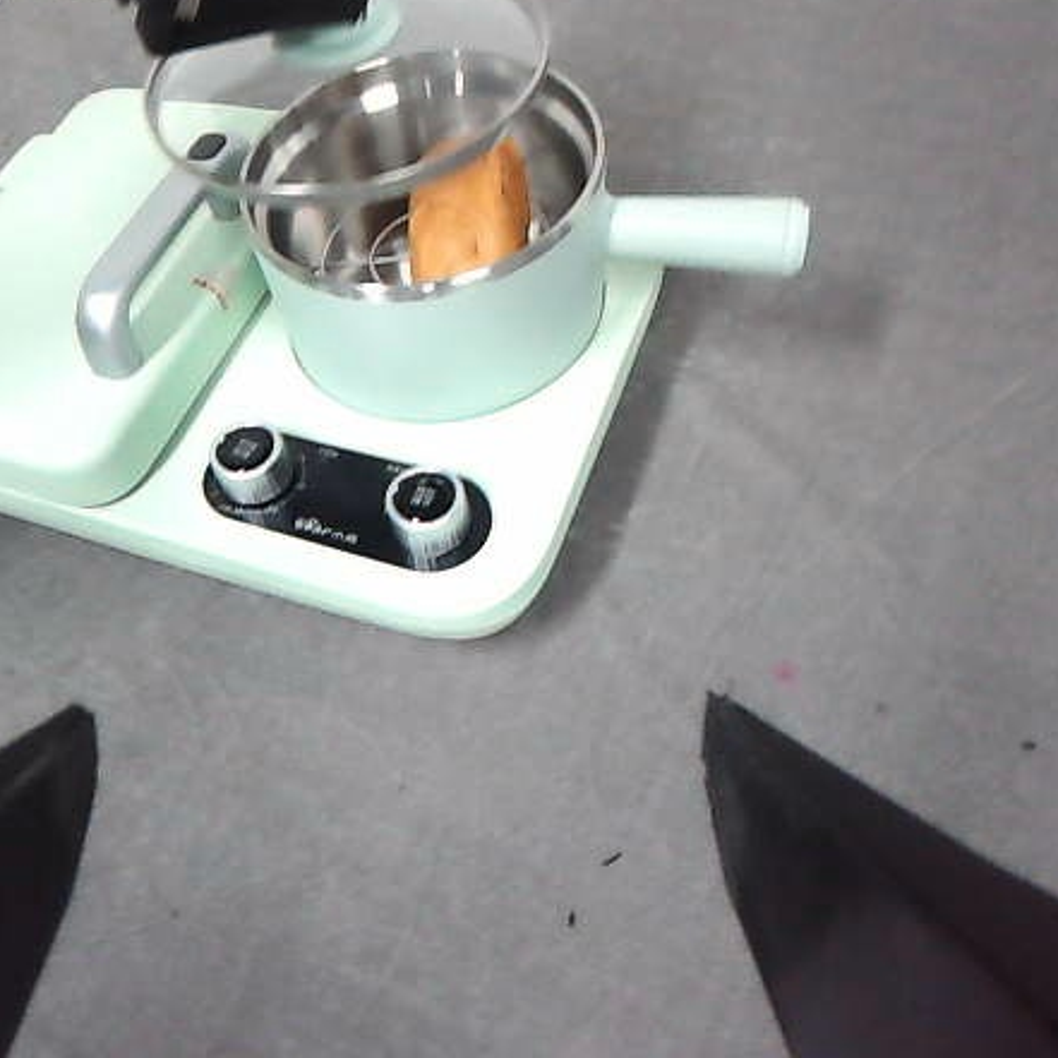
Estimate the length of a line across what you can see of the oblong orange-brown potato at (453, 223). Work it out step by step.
Physical span ≈ 5.7 cm
Edges: (408, 246), (528, 186)
Span in pixels = √((528 − 408)² + (246 − 186)²) = 134 px
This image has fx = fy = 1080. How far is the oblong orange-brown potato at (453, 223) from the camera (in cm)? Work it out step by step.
Distance = focal length × physical span ÷ span in pixels = 1080 × 5.7 ÷ 134 = 45.9 cm
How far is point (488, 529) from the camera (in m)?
0.44
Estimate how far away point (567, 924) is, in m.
0.40
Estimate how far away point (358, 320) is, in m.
0.44
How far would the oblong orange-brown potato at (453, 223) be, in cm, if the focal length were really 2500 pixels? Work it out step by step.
Distance = focal length × physical span ÷ span in pixels = 2500 × 5.7 ÷ 134 = 106.3 cm
